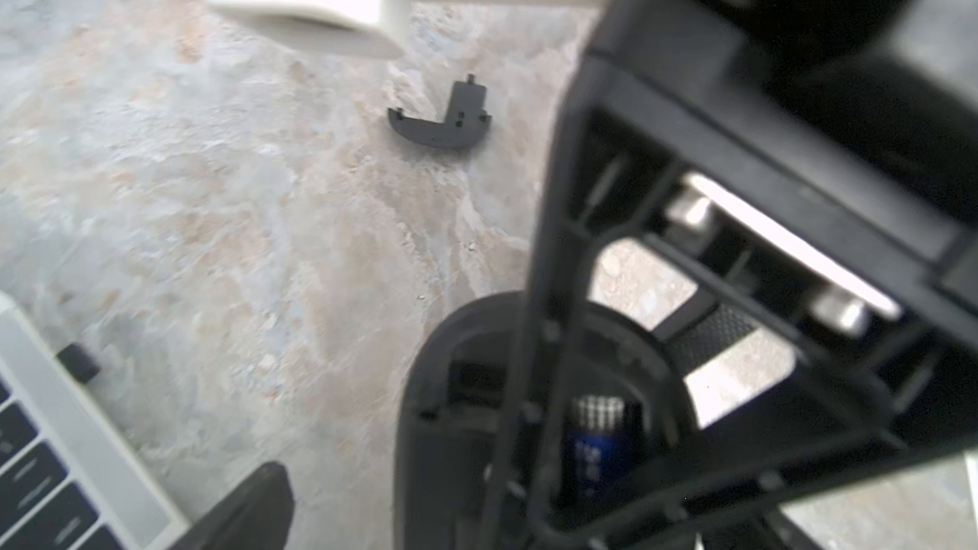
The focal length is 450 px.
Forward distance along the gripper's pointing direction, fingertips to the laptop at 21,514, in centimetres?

About 2.9 cm, forward only.

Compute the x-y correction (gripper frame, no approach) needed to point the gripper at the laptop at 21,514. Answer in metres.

The gripper should go 0.157 m left and 0.058 m down.

